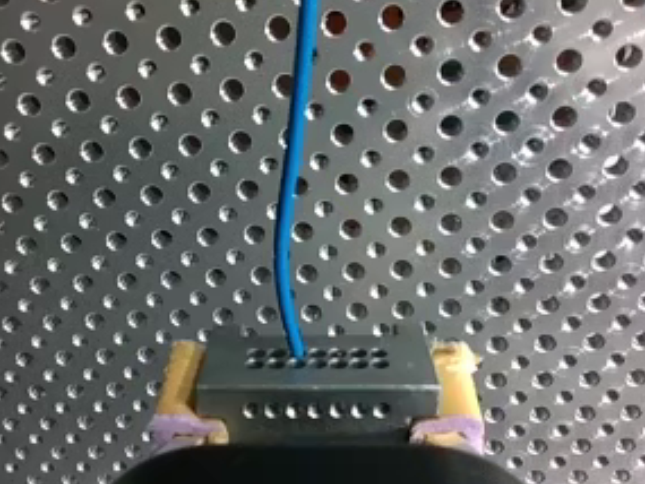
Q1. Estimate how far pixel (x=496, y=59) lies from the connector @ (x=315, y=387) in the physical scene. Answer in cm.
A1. 17.4 cm

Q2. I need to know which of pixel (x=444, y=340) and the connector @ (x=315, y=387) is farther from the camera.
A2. pixel (x=444, y=340)

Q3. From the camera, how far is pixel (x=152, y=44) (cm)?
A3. 25.0 cm

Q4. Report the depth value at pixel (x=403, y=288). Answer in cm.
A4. 28.9 cm

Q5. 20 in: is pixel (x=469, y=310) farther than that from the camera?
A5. no

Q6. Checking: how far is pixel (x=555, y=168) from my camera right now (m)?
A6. 0.264 m

